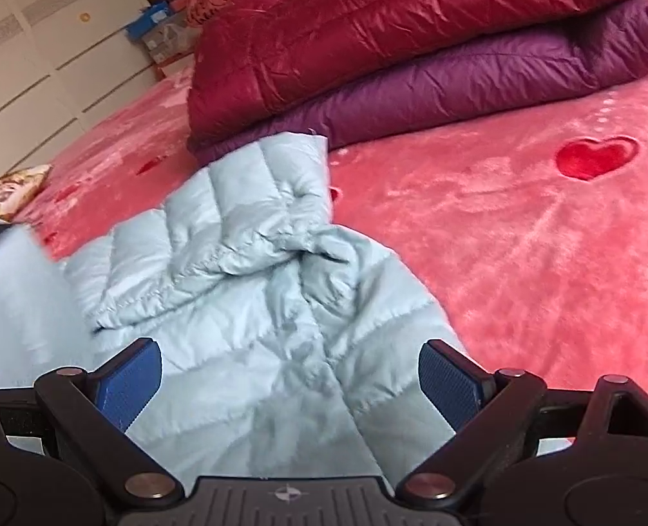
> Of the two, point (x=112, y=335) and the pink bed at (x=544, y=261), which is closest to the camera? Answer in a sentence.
Comparing point (x=112, y=335) and the pink bed at (x=544, y=261), the smaller distance from the camera belongs to the pink bed at (x=544, y=261).
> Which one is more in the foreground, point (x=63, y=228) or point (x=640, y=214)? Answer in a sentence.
In this photo, of point (x=63, y=228) and point (x=640, y=214), the one closer to the camera is point (x=640, y=214).
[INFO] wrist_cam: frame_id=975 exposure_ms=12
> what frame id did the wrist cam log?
Frame id 975.
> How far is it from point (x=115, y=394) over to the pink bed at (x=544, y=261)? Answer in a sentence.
Taking depth into account, point (x=115, y=394) and the pink bed at (x=544, y=261) are 216 mm apart.
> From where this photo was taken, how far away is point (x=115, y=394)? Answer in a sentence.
Judging by eye, point (x=115, y=394) is 100 mm from the camera.
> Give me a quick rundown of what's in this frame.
A black gripper with blue pads on its jaws is in front of a light blue quilted item, partly folded over. It's lying on a plush pink surface with red heart patterns, with red and purple quilted items stacked behind it. A pale paneled surface and some small items are in the top left.
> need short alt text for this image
Robot gripper facing a light blue quilted item on a pink heart-patterned cover, with red and purple quilted items behind.
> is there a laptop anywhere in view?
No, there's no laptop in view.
